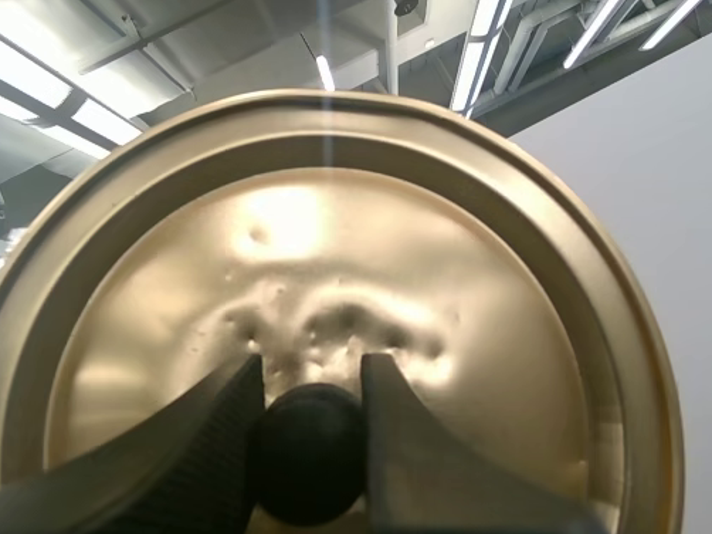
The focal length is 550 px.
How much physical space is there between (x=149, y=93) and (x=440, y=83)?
7.397 ft

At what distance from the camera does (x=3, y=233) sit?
10.738 feet

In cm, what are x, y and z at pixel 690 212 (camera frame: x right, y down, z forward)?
(35.3, -5.8, 56.6)

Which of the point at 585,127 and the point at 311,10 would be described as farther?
the point at 311,10

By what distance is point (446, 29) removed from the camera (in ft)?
10.971

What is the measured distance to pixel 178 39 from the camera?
2.295m

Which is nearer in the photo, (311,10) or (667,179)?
(667,179)

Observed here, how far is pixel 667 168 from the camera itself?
0.584 metres

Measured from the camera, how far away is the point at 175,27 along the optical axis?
88.02 inches

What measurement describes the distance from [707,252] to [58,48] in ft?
7.824

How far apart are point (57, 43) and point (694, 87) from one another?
2.293 meters

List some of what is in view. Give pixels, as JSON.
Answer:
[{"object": "golden lid", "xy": [321, 256]}]

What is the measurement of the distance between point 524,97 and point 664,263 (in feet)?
14.646

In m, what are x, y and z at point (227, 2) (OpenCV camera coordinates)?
(-0.517, -1.068, 2.178)

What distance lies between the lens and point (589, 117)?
2.048 feet

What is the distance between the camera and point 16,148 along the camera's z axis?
2.605 m

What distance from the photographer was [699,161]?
1.886ft
